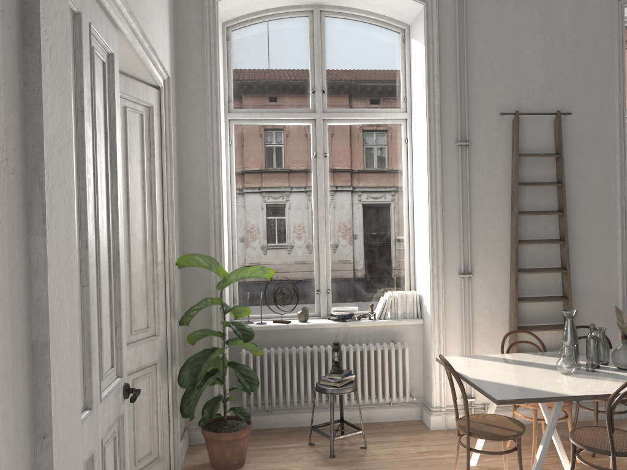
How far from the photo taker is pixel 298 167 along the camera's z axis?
5.18 meters

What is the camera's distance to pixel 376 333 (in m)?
5.02

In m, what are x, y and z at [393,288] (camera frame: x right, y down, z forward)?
(0.78, 0.47, 5.27)

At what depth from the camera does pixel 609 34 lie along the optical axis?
492 centimetres

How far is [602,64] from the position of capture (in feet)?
16.1

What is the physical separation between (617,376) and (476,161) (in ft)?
6.90

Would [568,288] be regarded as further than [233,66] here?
No

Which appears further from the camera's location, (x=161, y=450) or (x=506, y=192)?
(x=506, y=192)

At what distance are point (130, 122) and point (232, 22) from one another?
201 cm

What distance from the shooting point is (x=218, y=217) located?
15.1 feet

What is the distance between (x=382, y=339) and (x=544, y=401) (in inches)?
79.5

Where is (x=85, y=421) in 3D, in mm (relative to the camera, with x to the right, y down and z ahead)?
(-890, 709, 2118)

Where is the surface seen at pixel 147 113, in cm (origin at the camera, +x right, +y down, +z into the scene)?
(-114, -87, 373)

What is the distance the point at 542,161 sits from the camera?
4871 millimetres

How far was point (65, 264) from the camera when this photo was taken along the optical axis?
1.90 meters

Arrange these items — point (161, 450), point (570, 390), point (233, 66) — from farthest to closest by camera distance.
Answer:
point (233, 66) → point (161, 450) → point (570, 390)

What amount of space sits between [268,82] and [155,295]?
242 cm

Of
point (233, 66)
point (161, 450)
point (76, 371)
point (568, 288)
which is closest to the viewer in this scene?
point (76, 371)

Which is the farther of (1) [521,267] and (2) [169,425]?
(1) [521,267]

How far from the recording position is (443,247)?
479 cm

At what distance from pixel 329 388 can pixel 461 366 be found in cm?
107

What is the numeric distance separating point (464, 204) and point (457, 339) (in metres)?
1.20

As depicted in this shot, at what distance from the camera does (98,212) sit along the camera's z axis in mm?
2400
